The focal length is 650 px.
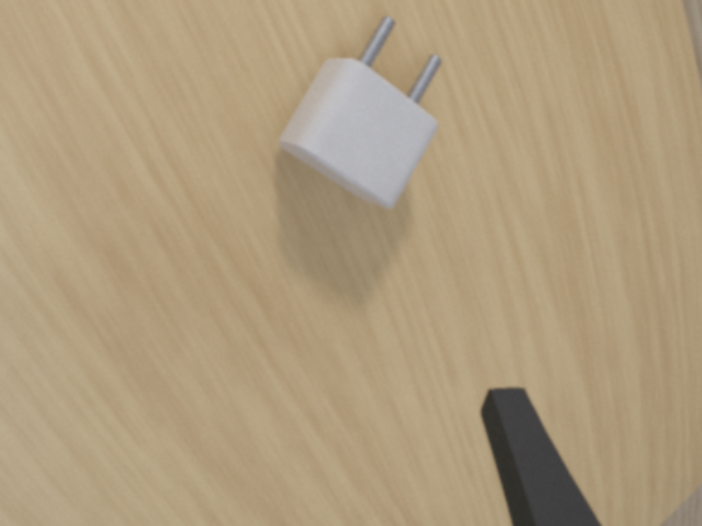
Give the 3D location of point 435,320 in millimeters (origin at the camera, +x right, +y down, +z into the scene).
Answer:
(29, 20, 224)

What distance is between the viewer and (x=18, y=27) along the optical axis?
14.2 cm

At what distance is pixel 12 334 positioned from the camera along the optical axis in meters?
0.16

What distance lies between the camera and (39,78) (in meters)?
0.15

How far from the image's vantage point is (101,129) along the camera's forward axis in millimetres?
159

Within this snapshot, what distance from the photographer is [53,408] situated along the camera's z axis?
0.561 ft

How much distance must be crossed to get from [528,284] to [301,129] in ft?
0.38

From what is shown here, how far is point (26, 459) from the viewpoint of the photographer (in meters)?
0.17

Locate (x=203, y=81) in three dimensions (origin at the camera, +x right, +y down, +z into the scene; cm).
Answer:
(-3.9, -4.9, 16.8)

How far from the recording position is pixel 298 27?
176 millimetres

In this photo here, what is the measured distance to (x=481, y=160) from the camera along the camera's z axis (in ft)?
0.71

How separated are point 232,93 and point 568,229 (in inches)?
5.54

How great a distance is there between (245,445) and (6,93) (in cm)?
13.0
